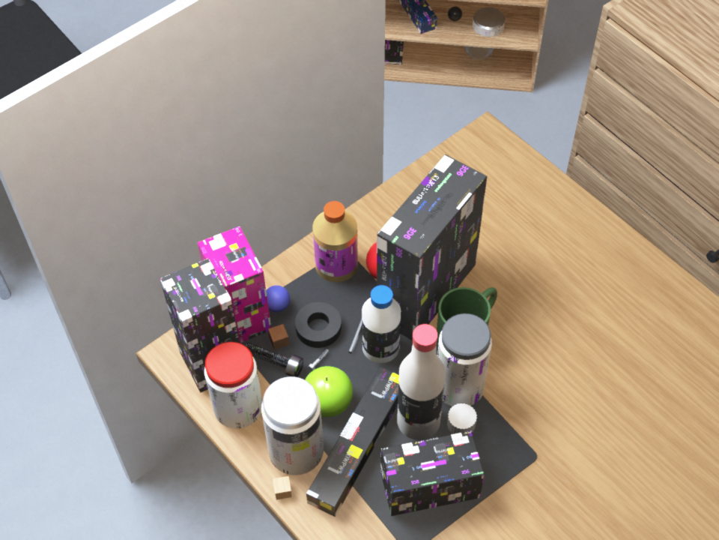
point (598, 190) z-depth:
2.68 meters
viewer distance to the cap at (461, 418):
1.58 meters
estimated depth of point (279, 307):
1.68 meters
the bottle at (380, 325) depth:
1.57 meters
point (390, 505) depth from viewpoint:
1.50 meters
